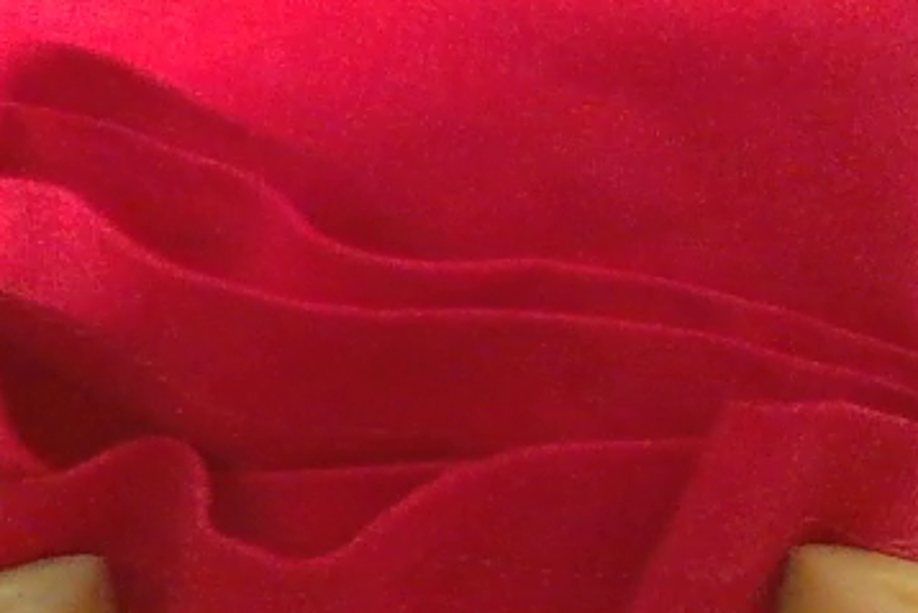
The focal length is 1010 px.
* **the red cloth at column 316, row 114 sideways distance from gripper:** 1.3 centimetres to the left
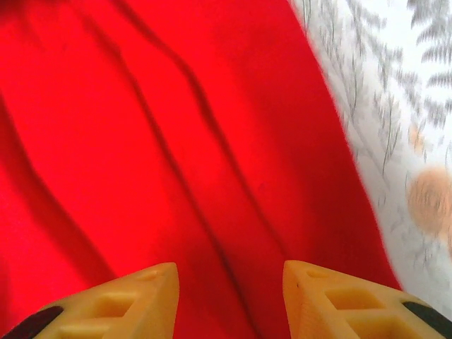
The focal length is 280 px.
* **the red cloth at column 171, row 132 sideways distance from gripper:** 3.0 centimetres to the left
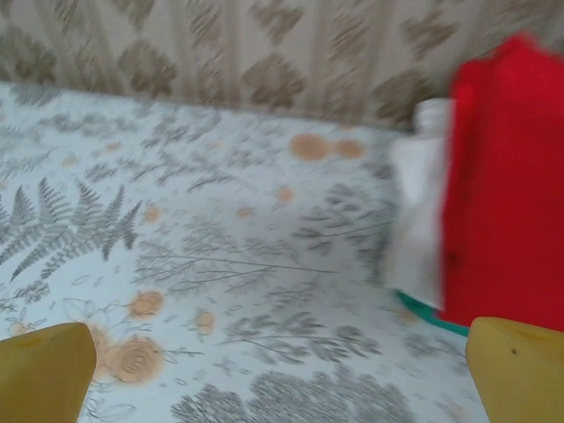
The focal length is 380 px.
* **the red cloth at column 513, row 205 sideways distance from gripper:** 14.0 centimetres to the right
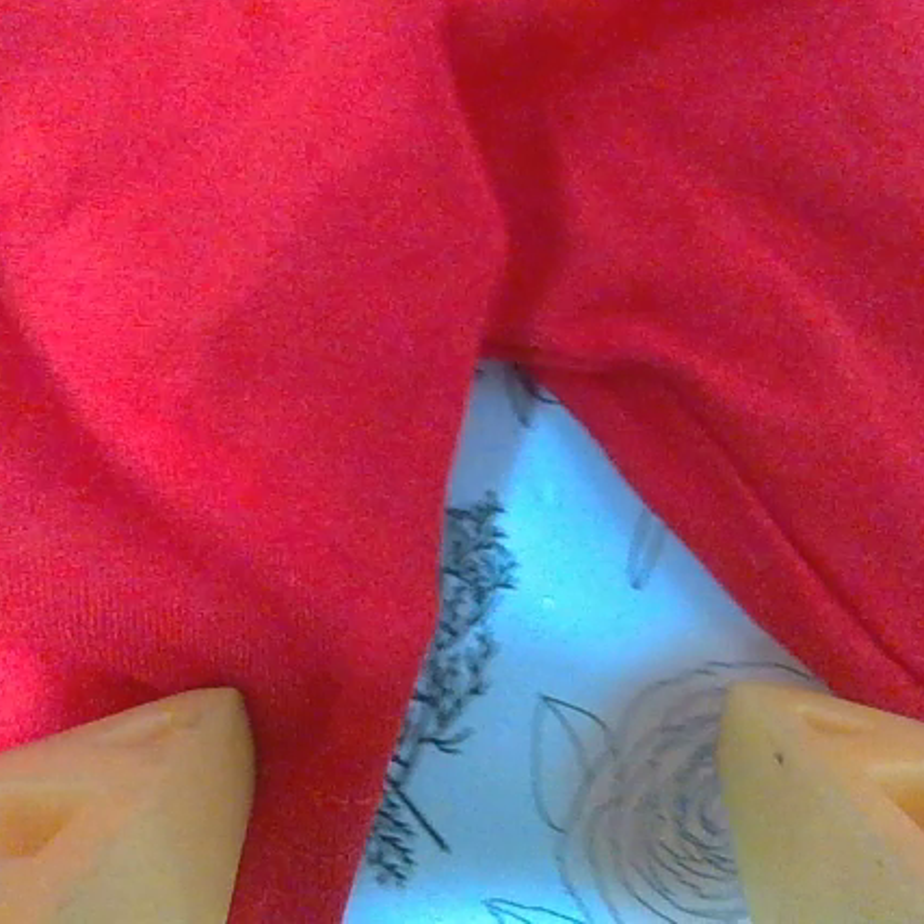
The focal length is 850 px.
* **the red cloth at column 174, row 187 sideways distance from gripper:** 3.3 centimetres to the left
